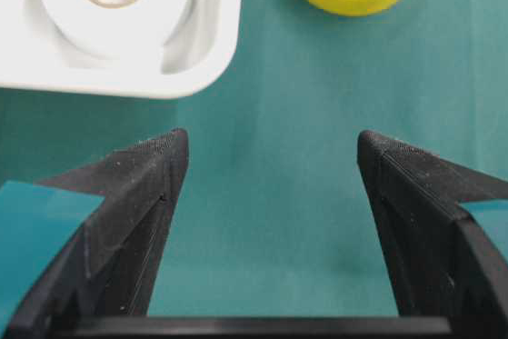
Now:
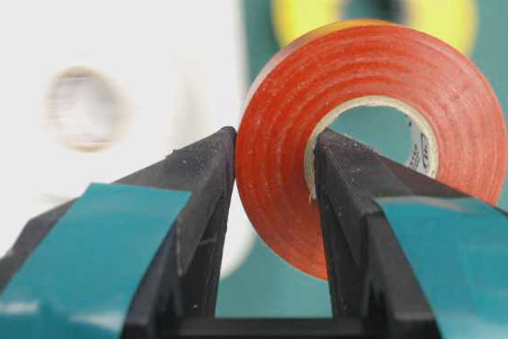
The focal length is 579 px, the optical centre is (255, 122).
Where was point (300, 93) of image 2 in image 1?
out of view
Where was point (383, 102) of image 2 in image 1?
out of view
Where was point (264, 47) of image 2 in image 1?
out of view
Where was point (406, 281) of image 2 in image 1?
on the gripper
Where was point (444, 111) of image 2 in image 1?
out of view
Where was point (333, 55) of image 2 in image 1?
out of view
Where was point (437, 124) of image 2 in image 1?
out of view
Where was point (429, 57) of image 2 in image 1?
out of view
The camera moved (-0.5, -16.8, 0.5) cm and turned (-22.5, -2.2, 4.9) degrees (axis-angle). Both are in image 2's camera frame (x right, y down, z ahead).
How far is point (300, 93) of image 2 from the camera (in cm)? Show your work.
In image 1: out of view, so can't triangulate
Depth by eye: about 14.5 cm
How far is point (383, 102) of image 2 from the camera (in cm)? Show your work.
In image 1: out of view, so can't triangulate
Depth by eye: about 14.5 cm
